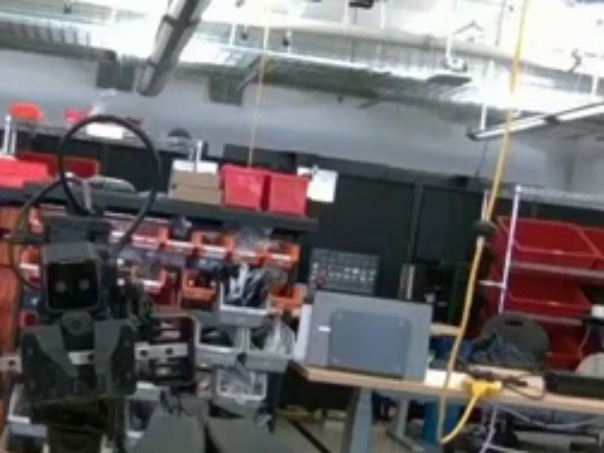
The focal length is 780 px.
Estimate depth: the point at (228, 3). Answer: 449.1 cm
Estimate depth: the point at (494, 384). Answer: 252.2 cm
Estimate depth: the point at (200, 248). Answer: 226.1 cm
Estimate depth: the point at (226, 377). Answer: 224.3 cm
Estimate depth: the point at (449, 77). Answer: 489.7 cm
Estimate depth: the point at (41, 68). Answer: 477.4 cm
